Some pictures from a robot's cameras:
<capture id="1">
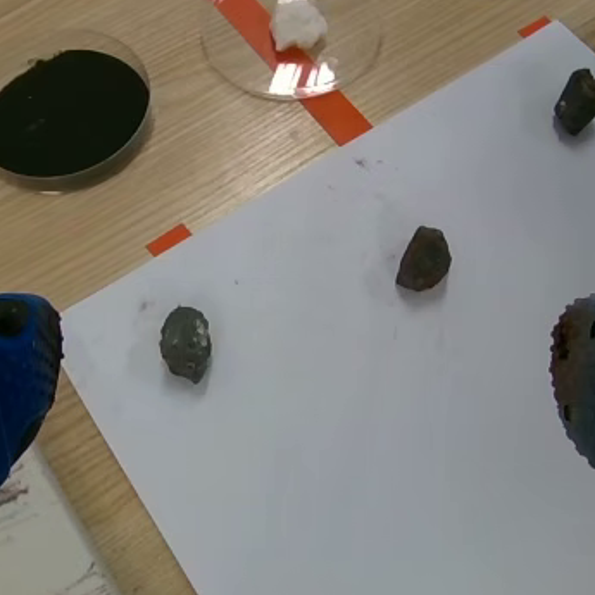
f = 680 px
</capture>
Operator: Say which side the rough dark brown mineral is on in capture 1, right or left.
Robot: right
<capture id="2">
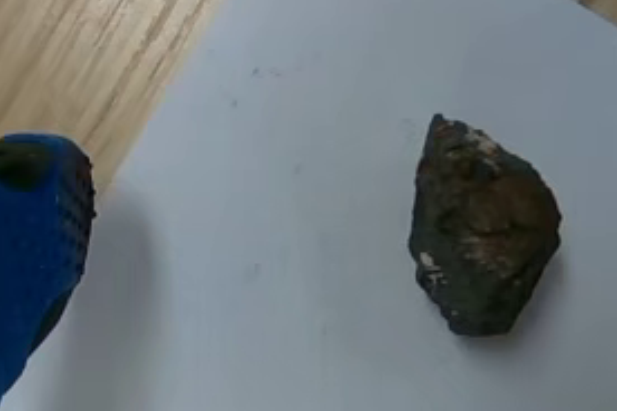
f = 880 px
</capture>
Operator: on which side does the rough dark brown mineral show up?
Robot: right
